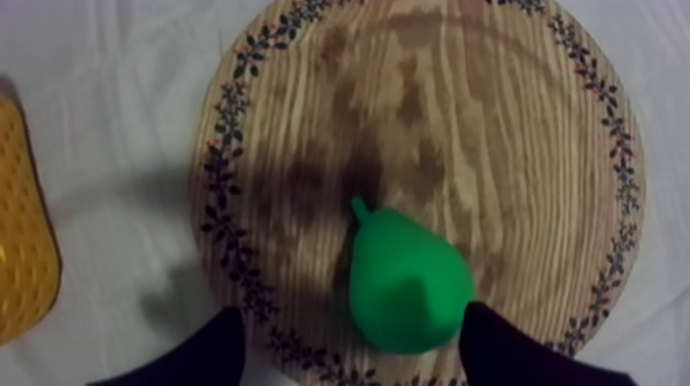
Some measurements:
Depth of the board seen at <514, 154> from the viewer? 25.6 centimetres
The point at <339, 70> is how far from the camera? 26.1 centimetres
The point at <179, 338>: more than 20 centimetres from the lens or not? yes
Give the depth of the point at <609, 280> relative to the camera. 24.0 centimetres
Determine the distance from the point at <213, 162> to the board seen at <514, 154>. 20.6 centimetres
What distance is there between the point at <609, 280> and the point at <339, 70>? 24.8 centimetres
